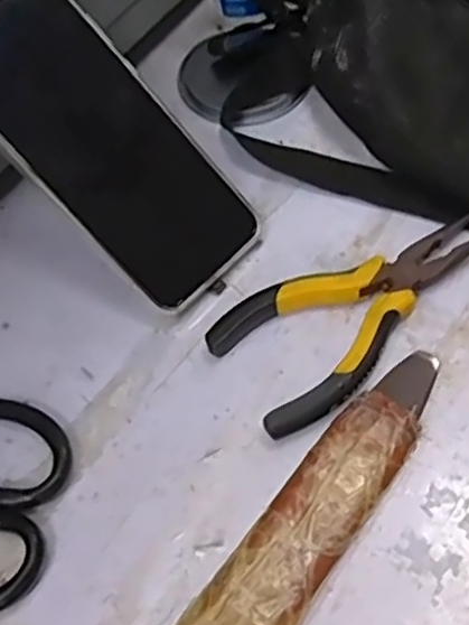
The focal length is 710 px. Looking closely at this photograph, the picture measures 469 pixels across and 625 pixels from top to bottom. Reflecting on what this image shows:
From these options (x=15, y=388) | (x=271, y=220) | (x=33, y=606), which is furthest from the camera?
(x=271, y=220)

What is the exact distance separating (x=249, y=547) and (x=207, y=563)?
0.027 m

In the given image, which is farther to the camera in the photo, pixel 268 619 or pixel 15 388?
pixel 15 388

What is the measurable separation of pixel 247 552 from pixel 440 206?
0.213 m

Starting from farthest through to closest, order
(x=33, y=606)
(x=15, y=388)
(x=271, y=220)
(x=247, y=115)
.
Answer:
(x=247, y=115) > (x=271, y=220) > (x=15, y=388) > (x=33, y=606)

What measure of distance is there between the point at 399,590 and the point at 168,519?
0.107 metres

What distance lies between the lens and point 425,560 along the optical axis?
292 mm

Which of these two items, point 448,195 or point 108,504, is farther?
point 448,195

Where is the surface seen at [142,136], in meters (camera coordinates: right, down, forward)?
(-0.045, -0.088, 0.374)

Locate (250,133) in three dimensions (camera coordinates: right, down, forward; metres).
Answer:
(0.011, -0.106, 0.434)

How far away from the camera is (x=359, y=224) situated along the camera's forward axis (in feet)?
1.274

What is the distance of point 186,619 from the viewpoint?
281 mm

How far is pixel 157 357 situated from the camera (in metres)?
0.366

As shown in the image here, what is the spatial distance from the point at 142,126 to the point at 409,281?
0.155 m

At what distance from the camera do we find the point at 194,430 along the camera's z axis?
0.342 m

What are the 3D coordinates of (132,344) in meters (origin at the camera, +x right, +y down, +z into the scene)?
(-0.051, 0.017, 0.371)

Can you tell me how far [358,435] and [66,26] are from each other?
0.242m

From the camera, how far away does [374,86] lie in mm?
379

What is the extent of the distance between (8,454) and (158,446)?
0.232ft

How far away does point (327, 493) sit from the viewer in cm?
29.7

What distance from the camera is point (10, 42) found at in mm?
360

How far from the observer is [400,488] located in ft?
1.016

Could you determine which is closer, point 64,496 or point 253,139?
point 64,496
